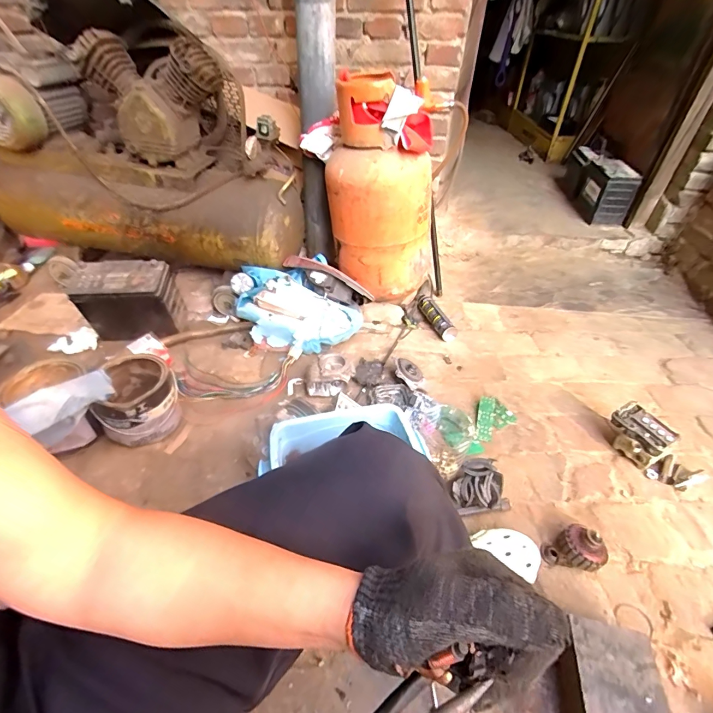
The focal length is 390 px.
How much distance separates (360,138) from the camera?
1.047m

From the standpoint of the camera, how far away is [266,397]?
103.2 centimetres

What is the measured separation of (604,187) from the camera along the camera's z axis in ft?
4.984

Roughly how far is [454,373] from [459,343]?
0.538ft

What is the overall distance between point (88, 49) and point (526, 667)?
4.574 ft

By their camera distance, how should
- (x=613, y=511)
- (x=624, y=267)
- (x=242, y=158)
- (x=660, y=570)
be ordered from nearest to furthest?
(x=660, y=570), (x=613, y=511), (x=242, y=158), (x=624, y=267)

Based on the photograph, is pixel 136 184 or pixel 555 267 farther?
pixel 555 267

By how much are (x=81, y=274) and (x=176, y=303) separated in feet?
0.804

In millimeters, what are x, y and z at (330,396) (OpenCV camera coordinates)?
(-68, 104, 1021)

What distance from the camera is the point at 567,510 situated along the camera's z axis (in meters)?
0.799

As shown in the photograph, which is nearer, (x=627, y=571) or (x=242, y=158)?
(x=627, y=571)

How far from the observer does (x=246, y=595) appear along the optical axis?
253 mm

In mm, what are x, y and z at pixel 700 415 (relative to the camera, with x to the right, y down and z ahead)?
(853, 145, 965)

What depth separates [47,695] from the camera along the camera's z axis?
282 millimetres

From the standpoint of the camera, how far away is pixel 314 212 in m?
1.414

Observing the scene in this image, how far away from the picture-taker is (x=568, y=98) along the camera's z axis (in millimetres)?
2222

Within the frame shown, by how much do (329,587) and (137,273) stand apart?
1060 mm

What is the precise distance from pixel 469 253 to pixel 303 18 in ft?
3.211

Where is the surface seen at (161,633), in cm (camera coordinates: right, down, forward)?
(-13.2, 18.8, 26.5)

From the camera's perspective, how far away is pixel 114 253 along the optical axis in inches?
52.44

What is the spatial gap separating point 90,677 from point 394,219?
1.101m

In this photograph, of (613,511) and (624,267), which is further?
(624,267)

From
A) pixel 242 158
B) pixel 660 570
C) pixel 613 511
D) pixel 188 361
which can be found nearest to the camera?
pixel 660 570
